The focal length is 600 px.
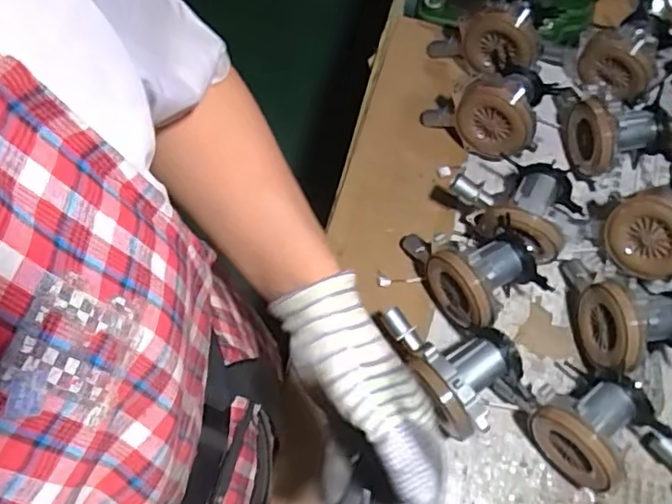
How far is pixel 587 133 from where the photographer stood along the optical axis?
77.6 centimetres

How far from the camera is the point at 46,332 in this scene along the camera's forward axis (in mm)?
188

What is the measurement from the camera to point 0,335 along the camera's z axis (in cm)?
17.7

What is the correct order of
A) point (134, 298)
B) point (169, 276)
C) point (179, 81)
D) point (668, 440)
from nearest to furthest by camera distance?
point (134, 298), point (169, 276), point (179, 81), point (668, 440)

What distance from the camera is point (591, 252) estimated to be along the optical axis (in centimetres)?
77.1

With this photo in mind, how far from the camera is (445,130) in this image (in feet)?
2.764

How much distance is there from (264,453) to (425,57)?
68.4cm

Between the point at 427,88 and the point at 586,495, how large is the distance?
1.841 feet

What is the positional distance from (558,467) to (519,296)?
8.06 inches

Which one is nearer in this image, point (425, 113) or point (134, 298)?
point (134, 298)

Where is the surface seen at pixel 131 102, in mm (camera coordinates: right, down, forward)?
(-85, -62, 250)

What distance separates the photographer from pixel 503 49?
2.669 ft

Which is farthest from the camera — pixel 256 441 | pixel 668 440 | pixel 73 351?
pixel 668 440

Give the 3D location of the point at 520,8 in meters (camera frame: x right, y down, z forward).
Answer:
(0.239, -0.314, 0.775)

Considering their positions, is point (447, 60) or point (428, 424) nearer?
point (428, 424)

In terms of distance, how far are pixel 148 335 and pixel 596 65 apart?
30.82 inches

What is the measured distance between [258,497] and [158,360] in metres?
0.220

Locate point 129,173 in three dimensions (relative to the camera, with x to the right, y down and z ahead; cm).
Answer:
(-7.7, -2.9, 22.6)

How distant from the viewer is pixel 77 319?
0.645ft

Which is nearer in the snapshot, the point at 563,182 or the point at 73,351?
the point at 73,351

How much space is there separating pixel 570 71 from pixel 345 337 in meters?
0.689

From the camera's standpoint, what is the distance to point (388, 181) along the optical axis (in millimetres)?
835

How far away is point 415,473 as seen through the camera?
32.8 cm
